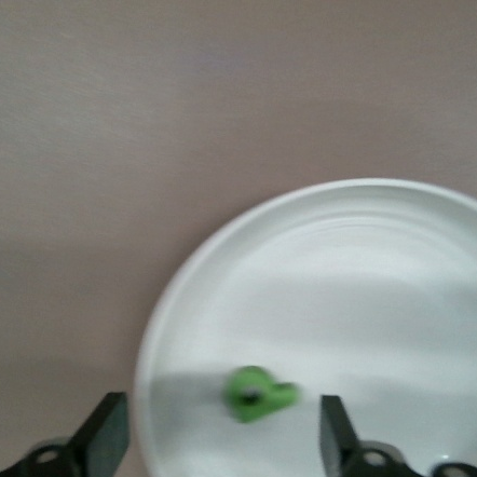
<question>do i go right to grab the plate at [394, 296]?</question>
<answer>Yes.</answer>
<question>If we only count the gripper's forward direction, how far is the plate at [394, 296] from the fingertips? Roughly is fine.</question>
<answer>Around 0.04 meters.</answer>
